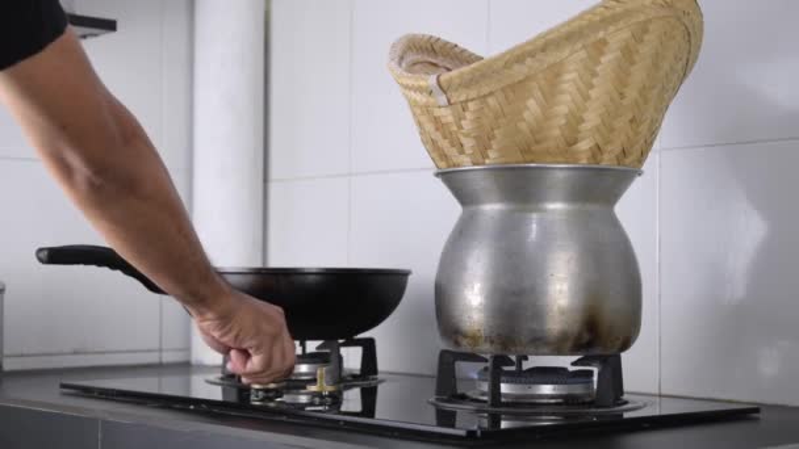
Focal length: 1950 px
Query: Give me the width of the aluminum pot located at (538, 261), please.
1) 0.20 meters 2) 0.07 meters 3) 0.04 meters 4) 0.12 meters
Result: 1) 0.20 meters
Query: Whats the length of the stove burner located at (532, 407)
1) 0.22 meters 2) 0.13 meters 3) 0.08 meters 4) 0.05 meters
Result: 1) 0.22 meters
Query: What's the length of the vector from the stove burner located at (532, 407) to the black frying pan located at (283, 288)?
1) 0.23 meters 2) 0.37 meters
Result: 2) 0.37 meters
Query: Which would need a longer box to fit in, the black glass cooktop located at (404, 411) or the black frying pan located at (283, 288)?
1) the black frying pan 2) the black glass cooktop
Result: 2) the black glass cooktop
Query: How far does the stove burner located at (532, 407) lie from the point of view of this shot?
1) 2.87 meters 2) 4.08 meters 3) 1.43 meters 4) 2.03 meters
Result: 4) 2.03 meters
